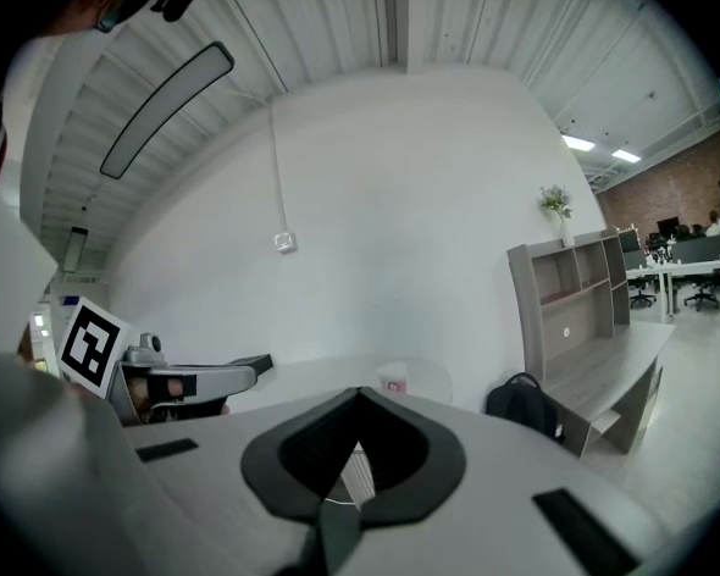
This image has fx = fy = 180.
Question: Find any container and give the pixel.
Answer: (393, 380)

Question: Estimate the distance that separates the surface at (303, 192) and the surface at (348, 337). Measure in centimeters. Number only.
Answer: 75.2

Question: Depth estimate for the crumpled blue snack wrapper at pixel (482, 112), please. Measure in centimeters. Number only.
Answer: Not in view

